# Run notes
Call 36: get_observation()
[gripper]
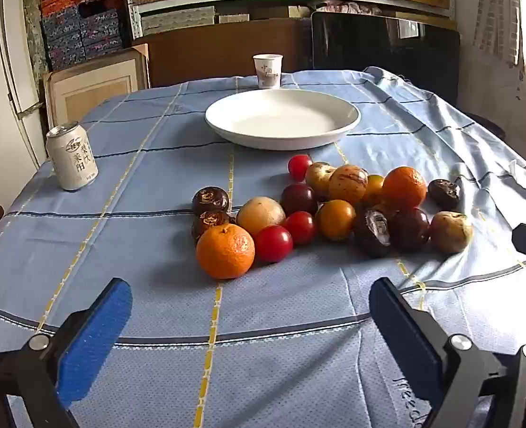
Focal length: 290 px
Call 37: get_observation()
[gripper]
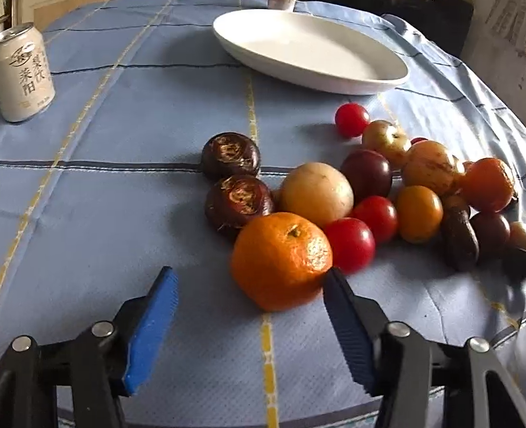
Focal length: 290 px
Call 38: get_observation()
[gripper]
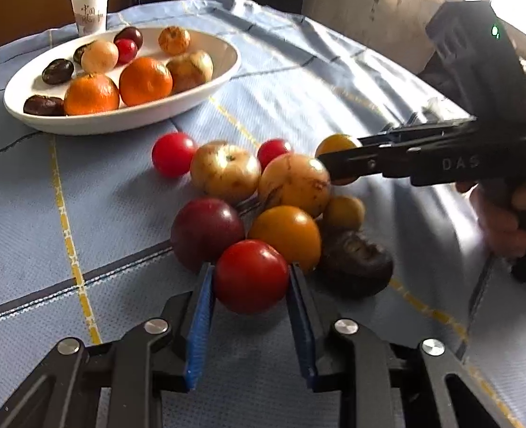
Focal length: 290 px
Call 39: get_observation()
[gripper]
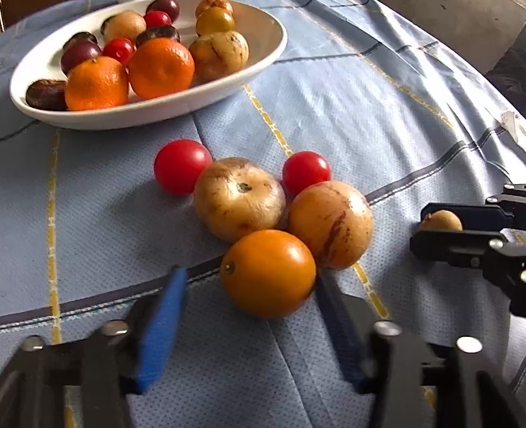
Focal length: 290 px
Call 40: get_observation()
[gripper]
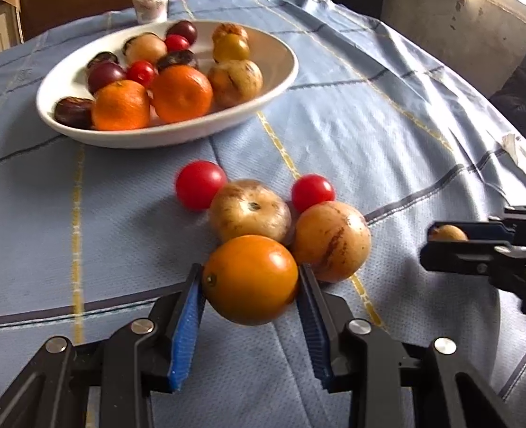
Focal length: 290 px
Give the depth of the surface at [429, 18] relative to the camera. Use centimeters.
110.9 cm or so.
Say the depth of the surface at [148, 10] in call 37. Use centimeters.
It's roughly 43.6 cm from the lens.
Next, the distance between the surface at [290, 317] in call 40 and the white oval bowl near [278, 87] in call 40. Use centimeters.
Estimated: 16.2 cm.
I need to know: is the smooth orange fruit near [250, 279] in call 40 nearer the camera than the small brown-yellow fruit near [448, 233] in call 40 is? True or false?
true
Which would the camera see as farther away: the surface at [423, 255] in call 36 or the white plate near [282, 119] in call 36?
The white plate near [282, 119] in call 36 is deeper.
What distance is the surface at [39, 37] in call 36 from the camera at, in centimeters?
I'd estimate 109.2 cm.
